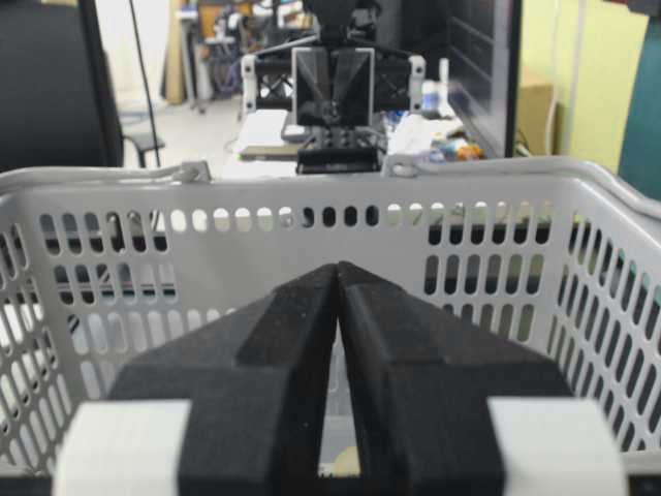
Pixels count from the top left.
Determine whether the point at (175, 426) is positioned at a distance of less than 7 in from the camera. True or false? True
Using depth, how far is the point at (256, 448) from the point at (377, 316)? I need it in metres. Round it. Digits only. 0.04
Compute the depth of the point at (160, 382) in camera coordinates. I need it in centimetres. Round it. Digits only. 8
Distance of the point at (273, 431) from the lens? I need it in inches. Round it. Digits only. 3
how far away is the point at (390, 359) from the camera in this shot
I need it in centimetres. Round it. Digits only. 9
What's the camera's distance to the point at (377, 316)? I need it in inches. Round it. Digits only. 4
